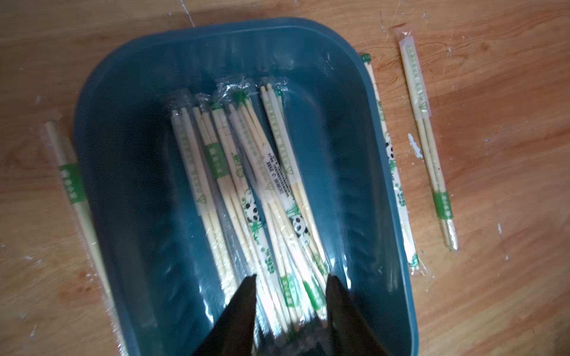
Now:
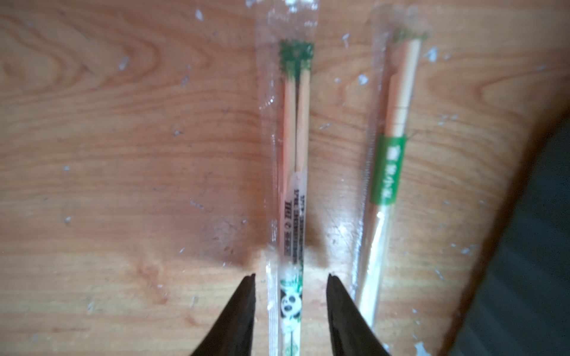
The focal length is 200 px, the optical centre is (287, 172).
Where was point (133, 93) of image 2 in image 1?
out of view
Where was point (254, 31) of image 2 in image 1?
out of view
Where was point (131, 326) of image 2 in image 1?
out of view
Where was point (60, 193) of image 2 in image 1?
out of view
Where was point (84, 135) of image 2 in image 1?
out of view
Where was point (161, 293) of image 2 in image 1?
out of view
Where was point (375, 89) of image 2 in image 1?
[62, 148]
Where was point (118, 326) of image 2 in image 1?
out of view
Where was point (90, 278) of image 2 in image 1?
out of view
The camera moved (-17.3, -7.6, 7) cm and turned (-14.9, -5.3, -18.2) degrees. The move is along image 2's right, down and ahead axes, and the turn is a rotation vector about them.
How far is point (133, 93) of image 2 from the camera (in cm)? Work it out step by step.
Match in image 1: out of view, so can't triangulate
Depth ≈ 7.7 cm
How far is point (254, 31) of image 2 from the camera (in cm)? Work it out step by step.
Match in image 1: out of view, so can't triangulate
Depth ≈ 7.2 cm
